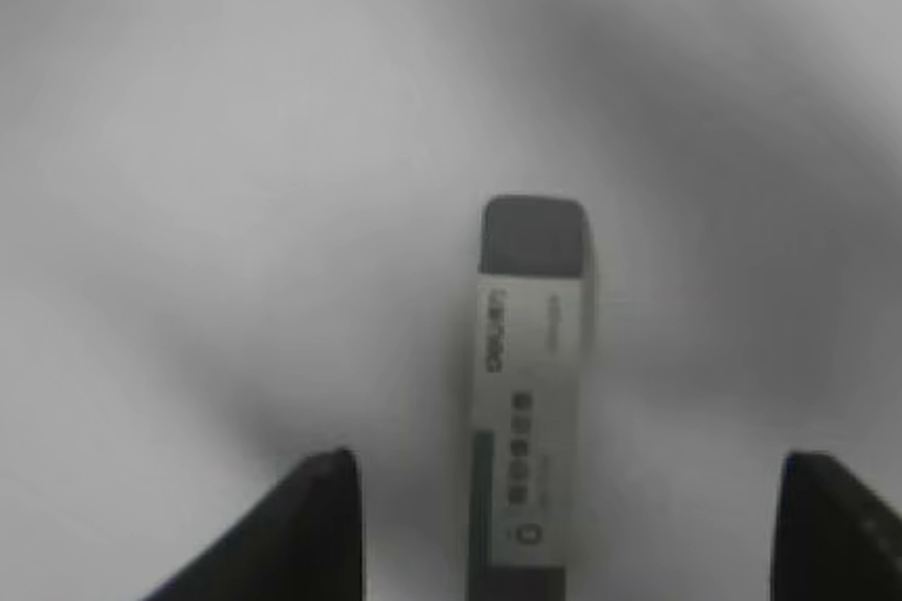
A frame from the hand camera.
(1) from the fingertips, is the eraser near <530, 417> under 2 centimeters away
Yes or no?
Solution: no
